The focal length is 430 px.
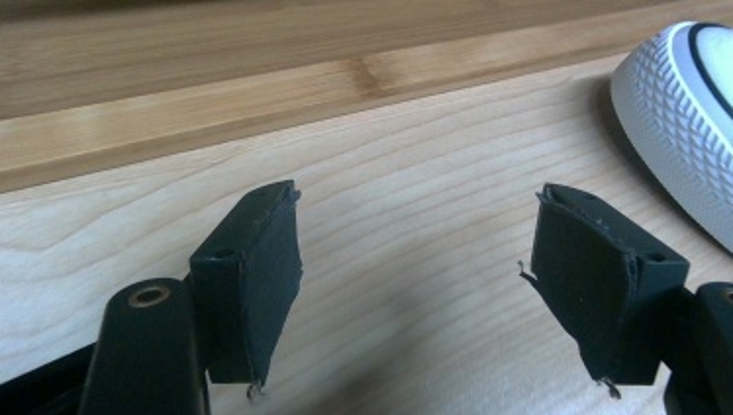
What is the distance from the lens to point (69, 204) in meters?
0.135

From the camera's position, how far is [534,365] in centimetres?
12.7

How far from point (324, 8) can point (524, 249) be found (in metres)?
0.139

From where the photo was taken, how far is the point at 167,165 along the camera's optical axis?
14.6cm

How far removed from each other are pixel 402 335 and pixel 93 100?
0.435ft

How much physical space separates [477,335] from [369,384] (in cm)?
3.6

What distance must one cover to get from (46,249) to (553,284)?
139 mm

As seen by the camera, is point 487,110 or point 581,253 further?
point 487,110

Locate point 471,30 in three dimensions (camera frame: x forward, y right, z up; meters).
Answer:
(0.203, 0.051, 0.086)

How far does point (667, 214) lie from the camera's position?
16.5cm

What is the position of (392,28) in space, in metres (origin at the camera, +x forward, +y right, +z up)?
(0.195, 0.012, 0.083)

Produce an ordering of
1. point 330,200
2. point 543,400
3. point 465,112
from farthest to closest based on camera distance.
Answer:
point 465,112 → point 330,200 → point 543,400

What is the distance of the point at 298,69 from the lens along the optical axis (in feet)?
0.538

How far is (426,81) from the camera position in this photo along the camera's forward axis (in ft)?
0.568

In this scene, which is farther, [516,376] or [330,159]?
[330,159]

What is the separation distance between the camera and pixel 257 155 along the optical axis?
0.153 metres

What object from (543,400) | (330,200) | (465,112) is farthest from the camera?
(465,112)

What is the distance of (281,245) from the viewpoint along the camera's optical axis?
0.084 metres

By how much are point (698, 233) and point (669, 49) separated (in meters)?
0.072

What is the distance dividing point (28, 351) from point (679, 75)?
22.0 centimetres

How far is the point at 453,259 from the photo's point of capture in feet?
0.466

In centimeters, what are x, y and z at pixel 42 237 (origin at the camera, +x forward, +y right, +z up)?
(12.8, -9.6, -0.9)

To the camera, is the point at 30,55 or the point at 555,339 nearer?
the point at 555,339
